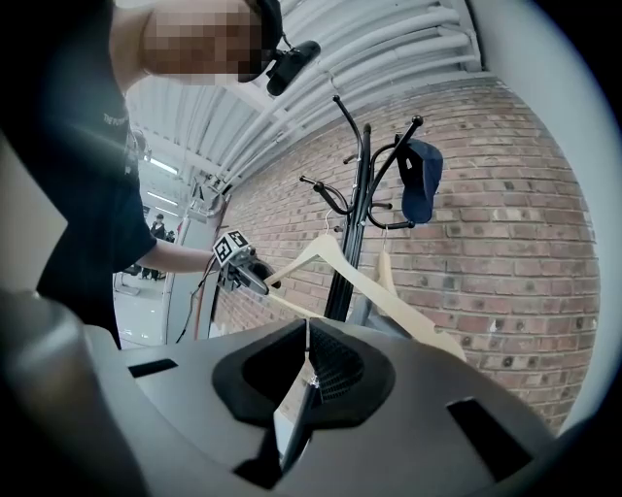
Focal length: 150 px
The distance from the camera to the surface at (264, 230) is 48.6 inches.
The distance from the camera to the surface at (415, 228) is 19.1 inches.
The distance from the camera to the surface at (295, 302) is 30.3 inches.
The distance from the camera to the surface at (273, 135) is 53.4 inches.
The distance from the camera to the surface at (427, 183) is 11.1 inches.
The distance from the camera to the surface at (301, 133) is 51.8 inches.
